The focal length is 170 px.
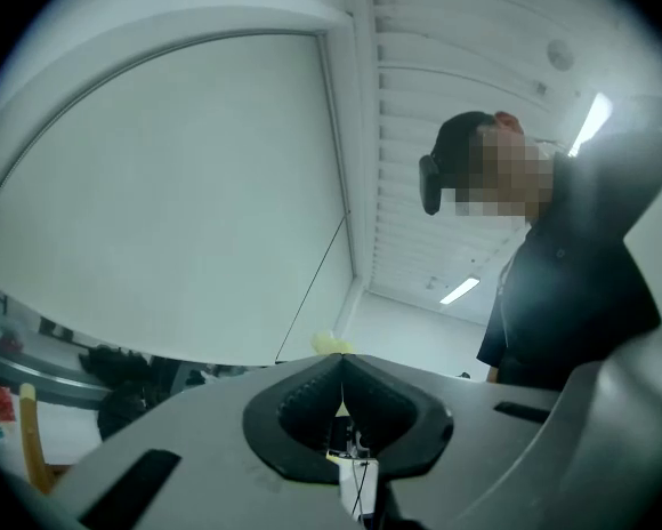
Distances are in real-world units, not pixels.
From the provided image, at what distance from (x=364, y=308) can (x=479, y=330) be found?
3.078m

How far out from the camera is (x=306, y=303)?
5.465 ft

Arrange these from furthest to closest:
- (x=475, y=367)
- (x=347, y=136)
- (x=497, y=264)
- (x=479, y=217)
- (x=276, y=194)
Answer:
(x=475, y=367) > (x=497, y=264) > (x=479, y=217) > (x=347, y=136) > (x=276, y=194)

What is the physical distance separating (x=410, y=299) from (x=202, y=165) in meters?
4.188

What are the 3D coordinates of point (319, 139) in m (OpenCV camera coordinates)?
(-0.095, -0.929, 1.132)

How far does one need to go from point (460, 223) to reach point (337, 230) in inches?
61.74

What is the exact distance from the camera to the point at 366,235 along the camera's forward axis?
245.3cm

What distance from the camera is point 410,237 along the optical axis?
243.5cm

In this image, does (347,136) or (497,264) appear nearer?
(347,136)

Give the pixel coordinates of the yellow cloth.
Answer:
(332,344)

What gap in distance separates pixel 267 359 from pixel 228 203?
1133 mm

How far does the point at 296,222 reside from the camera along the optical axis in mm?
1178

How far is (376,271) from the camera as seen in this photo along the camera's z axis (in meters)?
3.615

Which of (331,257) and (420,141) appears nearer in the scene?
(420,141)

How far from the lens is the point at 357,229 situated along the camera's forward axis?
7.626 ft

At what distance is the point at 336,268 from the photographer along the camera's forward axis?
7.476ft

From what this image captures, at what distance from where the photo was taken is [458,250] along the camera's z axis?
2.188 meters

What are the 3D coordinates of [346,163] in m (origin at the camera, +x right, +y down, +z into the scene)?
(0.143, -0.989, 1.555)
